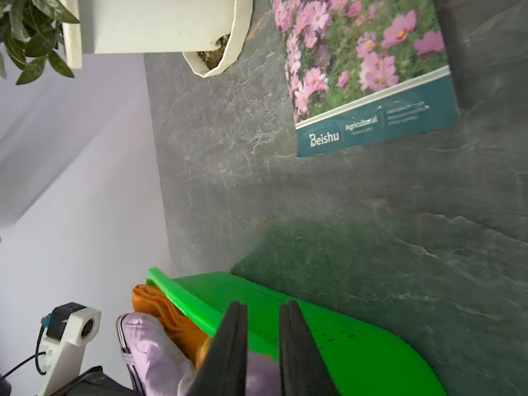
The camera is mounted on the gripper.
The green basket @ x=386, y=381 is located 3.8 inches from the end effector's fingertips.
